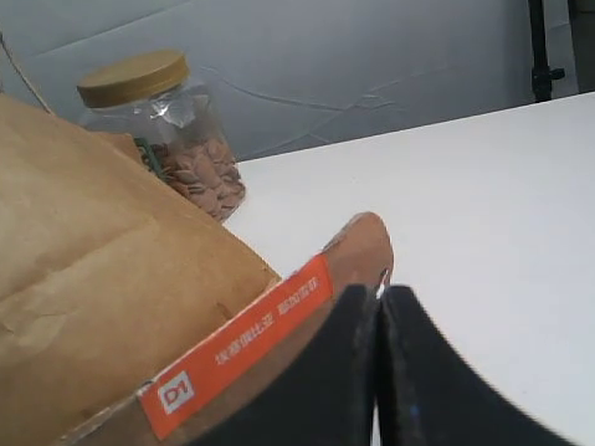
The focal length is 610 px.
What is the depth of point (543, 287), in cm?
42.2
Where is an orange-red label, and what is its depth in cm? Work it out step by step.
Pixel: (240, 345)
Opposite edges: (147, 418), (329, 270)
Span in the image = √((329 - 147)² + (418 - 270)²) = 235 px
Real span ≈ 7.1 cm
Depth = focal length · real span / span in the image = 610 · 7.1 / 235 = 18.4 cm
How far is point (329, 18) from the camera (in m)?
0.917
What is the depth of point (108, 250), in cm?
30.4
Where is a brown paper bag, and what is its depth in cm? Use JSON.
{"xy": [73, 240], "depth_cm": 29.4}
